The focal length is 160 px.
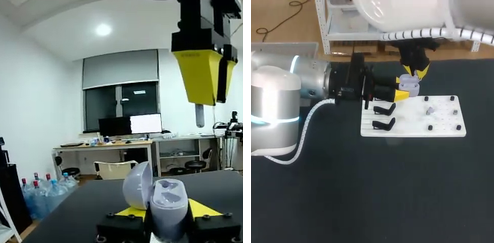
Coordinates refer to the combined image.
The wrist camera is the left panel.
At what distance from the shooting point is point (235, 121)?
6.109 ft

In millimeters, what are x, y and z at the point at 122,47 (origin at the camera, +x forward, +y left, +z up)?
(2884, 66, 1434)

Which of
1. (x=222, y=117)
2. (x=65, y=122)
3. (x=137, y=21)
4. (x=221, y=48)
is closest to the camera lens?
(x=221, y=48)

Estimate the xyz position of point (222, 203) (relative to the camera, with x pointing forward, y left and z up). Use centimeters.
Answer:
(31.5, -25.7, -21.9)

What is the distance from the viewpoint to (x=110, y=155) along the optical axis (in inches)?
118.61

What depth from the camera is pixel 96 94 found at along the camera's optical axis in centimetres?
331.3

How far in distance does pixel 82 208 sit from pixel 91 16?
2.24 metres

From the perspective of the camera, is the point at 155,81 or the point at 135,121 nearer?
the point at 135,121

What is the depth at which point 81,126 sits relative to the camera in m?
3.29

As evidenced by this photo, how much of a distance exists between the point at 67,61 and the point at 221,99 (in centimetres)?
358.4

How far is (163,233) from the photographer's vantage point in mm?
83

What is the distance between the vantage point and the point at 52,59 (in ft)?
8.79

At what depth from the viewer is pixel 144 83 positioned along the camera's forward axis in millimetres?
3058

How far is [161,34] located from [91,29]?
45.06 inches

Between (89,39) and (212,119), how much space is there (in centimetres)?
263.3

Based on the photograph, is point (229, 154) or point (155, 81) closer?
point (229, 154)

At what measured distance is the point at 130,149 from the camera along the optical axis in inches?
101.08
